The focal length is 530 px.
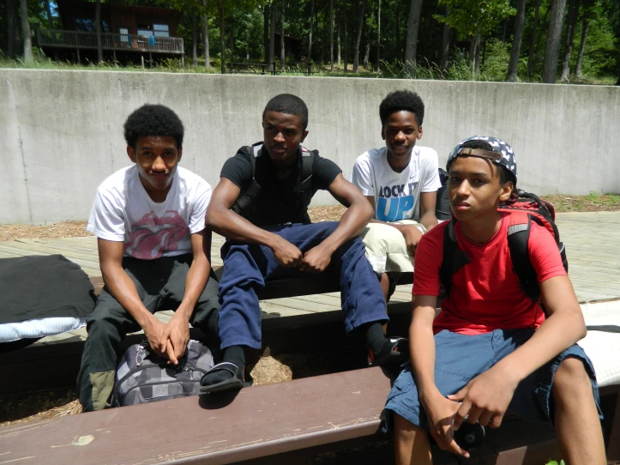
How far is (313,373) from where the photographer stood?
3.33 meters

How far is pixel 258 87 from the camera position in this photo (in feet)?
26.4

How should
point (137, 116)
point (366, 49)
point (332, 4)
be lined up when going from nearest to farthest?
point (137, 116)
point (332, 4)
point (366, 49)

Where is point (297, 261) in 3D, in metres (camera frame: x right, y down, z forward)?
(-0.07, 0.16, 2.90)

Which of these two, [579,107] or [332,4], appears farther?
[332,4]

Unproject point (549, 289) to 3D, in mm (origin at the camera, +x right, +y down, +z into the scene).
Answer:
(944, 225, 2097)

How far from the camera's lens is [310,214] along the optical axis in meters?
8.16

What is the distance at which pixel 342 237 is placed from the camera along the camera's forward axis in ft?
9.80

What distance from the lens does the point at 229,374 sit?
2.13m

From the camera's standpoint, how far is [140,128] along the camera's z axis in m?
2.73

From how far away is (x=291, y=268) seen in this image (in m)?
3.07

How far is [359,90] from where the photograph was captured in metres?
8.55

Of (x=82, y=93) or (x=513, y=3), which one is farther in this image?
(x=513, y=3)

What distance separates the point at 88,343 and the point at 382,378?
1.34m

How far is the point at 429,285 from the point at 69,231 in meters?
6.13

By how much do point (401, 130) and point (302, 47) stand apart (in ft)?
171

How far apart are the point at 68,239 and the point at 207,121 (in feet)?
8.49

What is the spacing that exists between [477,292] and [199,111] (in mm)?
6320

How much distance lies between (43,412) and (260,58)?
52984 mm

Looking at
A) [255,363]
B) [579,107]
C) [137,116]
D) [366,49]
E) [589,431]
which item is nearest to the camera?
[589,431]

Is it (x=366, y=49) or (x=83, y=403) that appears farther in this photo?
(x=366, y=49)

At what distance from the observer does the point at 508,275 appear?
2262mm

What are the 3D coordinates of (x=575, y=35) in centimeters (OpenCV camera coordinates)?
(2145, -1588, 4295)
